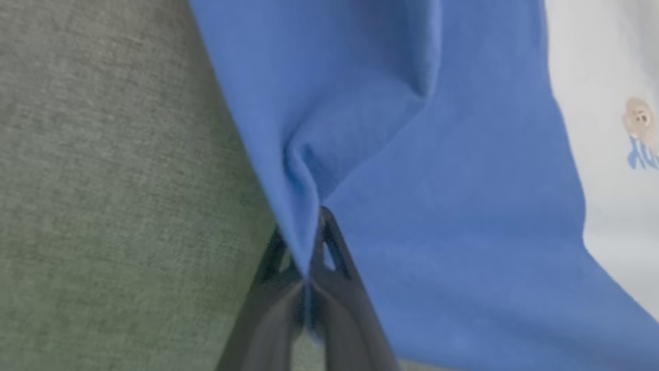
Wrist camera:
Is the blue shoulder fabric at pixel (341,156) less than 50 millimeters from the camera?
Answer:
No.
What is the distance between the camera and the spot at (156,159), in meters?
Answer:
0.093 meters.
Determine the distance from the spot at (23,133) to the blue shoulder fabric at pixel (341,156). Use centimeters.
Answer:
7.4 centimeters.
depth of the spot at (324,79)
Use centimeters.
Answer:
10.8 centimeters.
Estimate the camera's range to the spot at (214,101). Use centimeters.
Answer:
9.9 centimeters.
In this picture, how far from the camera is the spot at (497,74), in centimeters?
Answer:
13.2 centimeters.
